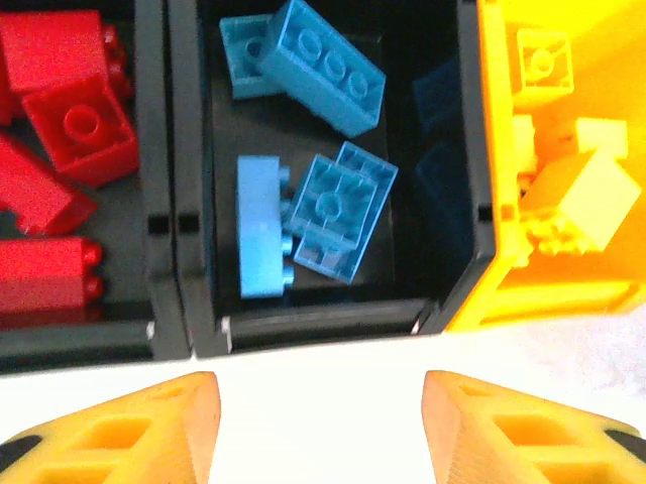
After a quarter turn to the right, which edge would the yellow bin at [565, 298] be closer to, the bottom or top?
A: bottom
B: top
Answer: A: bottom
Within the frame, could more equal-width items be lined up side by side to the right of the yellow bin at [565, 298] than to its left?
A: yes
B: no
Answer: B: no
